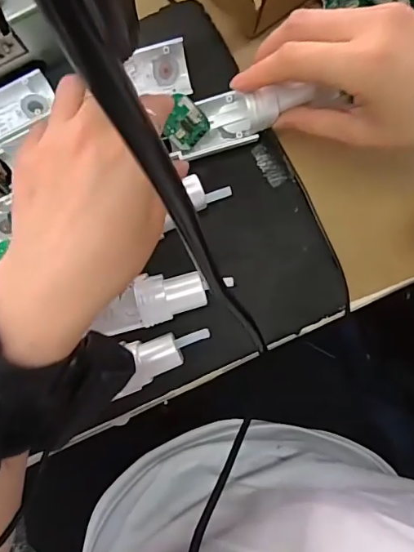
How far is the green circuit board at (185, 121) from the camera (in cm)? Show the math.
Edge pixels: (171, 96), (209, 123)
Physical span ≈ 3.0 cm
Span in pixels = sqrt((209 - 171)^2 + (123 - 96)^2) = 47 px
Focal length ≈ 460 px
Distance = focal length * physical span / span in pixels = 460 * 3.0 / 47 = 29.4 cm
